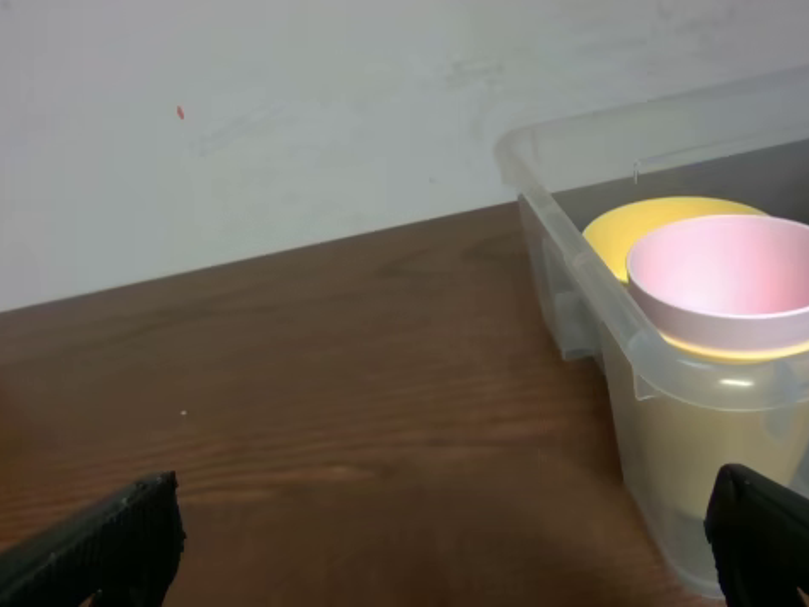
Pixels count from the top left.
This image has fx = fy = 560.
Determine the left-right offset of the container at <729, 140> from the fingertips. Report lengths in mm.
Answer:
203 mm to the right, roughly.
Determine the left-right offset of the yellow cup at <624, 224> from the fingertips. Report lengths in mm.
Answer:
134 mm to the right, roughly.
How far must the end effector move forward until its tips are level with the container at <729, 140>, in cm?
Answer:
The container at <729, 140>: 31.7 cm.
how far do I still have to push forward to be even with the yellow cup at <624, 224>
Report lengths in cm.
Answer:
Approximately 30.3 cm.
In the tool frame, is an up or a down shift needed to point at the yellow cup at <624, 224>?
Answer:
Shift down.
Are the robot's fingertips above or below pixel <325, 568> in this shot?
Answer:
In the shot, the robot's fingertips are above pixel <325, 568>.
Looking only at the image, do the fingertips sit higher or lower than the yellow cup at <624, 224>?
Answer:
In the image, the fingertips appear lower than the yellow cup at <624, 224>.
